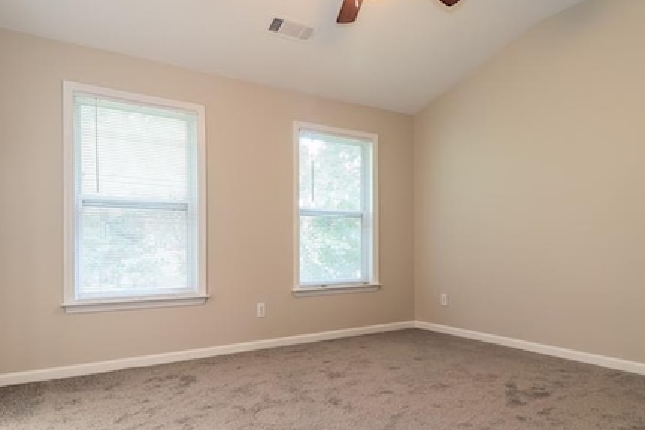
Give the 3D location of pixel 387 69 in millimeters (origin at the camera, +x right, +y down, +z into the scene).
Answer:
(580, -1284, 4248)

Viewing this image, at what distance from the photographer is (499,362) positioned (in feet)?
11.5

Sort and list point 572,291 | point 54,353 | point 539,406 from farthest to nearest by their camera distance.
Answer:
1. point 572,291
2. point 54,353
3. point 539,406

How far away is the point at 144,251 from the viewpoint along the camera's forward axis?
3.48 m

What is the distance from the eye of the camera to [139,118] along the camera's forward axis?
3.54m

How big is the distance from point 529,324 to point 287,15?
314 cm

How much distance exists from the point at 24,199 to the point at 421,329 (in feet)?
12.2

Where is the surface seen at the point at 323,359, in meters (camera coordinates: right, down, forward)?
(0.01, 1.15, 3.61)

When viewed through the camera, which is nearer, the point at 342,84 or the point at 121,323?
the point at 121,323

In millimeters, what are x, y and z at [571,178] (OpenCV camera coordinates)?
(1978, -283, 3714)

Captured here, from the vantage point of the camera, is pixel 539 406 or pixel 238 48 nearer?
pixel 539 406

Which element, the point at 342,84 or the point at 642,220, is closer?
the point at 642,220

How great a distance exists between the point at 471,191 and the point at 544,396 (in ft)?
7.22

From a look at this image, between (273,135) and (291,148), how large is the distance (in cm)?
20

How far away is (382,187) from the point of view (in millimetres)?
4820

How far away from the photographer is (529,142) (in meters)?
4.03

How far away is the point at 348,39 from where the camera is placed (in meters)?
3.80

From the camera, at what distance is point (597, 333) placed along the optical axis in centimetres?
346

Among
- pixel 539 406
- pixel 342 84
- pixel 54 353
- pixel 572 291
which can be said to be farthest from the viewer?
pixel 342 84

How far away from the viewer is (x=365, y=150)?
4778 mm

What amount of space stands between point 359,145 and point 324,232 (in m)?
0.97

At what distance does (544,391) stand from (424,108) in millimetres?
3110

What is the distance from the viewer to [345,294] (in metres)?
4.51
